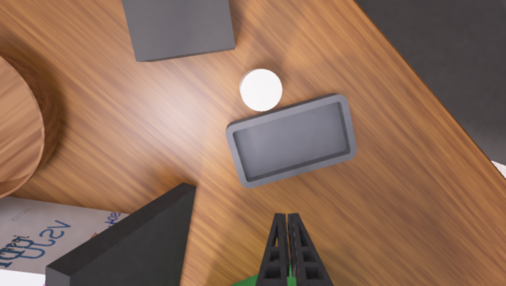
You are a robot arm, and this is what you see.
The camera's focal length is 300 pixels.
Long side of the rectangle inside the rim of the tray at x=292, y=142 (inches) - 2.9 inches
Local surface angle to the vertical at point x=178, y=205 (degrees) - 20 degrees
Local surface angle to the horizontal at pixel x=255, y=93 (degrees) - 0 degrees
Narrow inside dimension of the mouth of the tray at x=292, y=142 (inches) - 1.4 inches
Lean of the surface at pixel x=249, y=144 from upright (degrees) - 90 degrees
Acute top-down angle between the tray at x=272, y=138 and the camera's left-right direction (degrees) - 16 degrees
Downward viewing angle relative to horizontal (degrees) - 75 degrees
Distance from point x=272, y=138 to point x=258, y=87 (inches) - 1.8 inches
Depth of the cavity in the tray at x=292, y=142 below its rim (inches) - 0.3 inches
